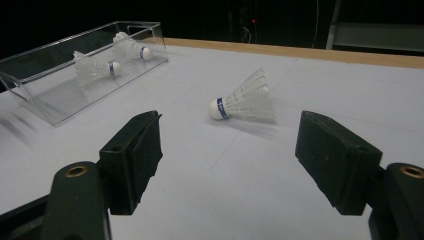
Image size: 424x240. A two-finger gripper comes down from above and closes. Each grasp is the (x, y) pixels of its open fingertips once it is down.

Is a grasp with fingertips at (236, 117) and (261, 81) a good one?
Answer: Yes

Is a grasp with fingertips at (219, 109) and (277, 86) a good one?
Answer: No

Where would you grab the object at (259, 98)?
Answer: [[262, 120], [273, 83]]

